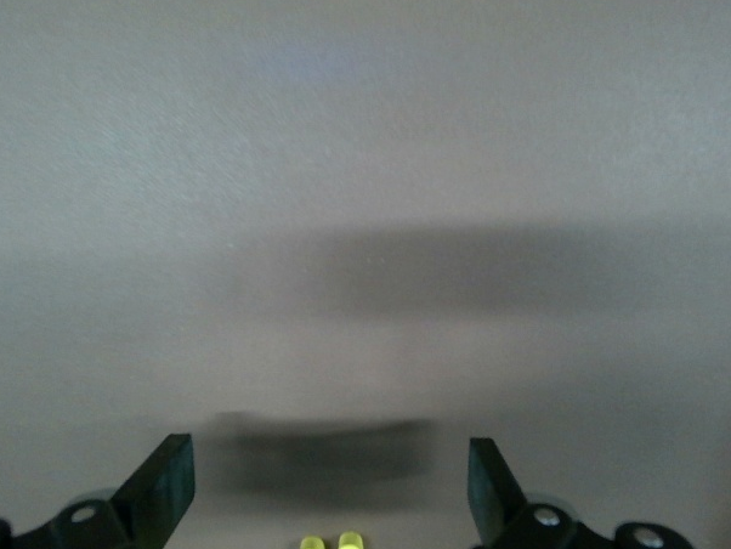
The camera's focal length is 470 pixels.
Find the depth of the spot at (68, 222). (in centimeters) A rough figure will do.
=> 16cm
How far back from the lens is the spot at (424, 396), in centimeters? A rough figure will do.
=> 17cm
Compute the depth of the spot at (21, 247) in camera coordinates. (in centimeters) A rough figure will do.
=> 16cm
